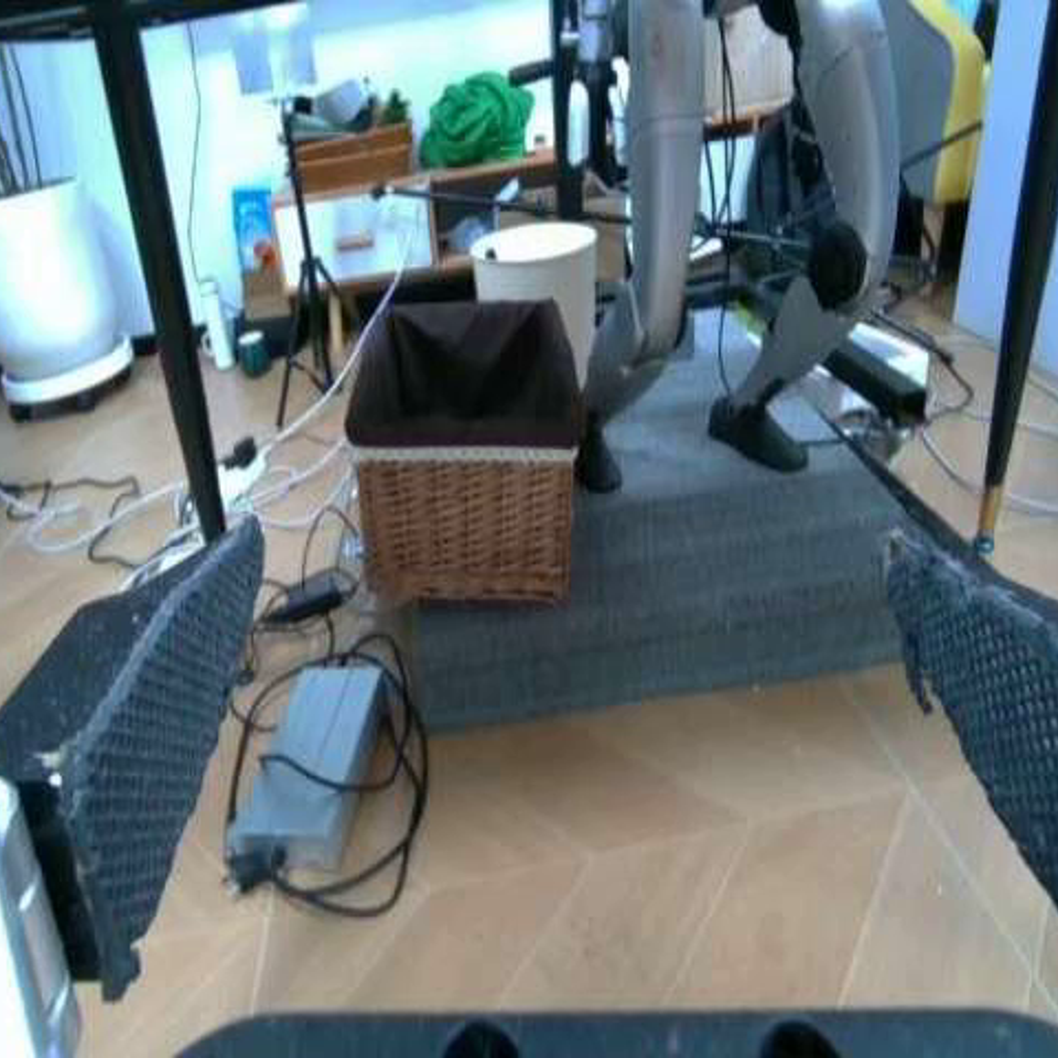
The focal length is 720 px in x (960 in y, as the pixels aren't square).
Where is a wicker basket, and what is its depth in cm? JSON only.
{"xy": [463, 452], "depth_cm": 93.3}
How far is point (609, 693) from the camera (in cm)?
102.2
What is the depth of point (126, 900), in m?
0.080
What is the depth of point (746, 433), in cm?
127.8
